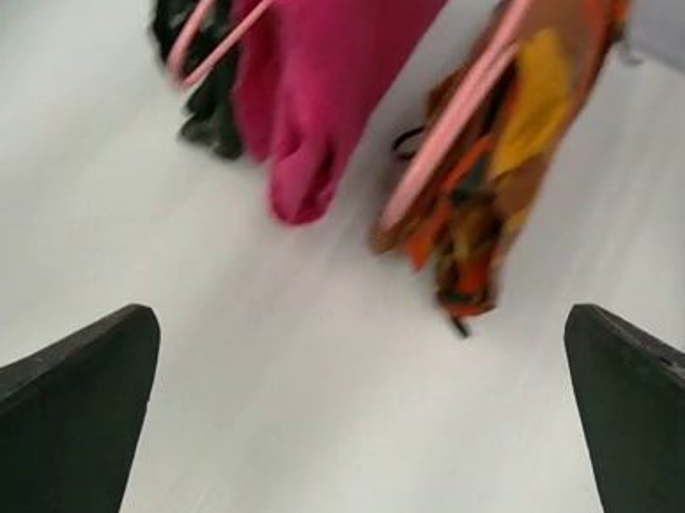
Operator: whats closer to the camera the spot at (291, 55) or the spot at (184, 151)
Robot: spot at (291, 55)
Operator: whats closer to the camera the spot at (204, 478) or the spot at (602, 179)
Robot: spot at (204, 478)
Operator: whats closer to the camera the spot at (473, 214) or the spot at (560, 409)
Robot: spot at (473, 214)
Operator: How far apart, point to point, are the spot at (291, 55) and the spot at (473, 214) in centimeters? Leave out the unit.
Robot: 13.7
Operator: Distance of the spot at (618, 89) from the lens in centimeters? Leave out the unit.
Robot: 68.8
